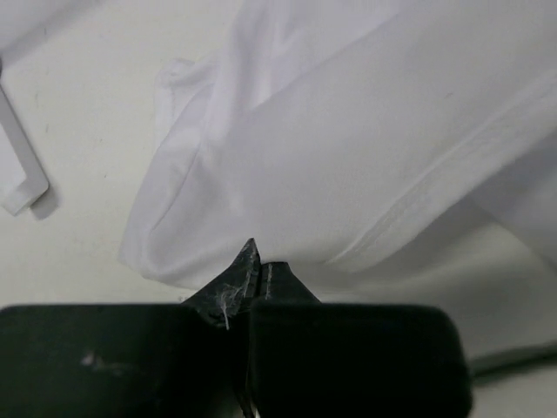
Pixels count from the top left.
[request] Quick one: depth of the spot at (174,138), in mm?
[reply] 259 mm.
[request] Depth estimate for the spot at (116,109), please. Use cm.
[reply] 29.6 cm.
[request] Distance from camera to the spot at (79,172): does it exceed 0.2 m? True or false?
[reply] True.
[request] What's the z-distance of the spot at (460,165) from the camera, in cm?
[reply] 12.0 cm.
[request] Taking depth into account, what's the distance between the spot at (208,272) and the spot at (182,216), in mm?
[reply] 44 mm.
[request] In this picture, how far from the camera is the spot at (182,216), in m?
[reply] 0.236 m.
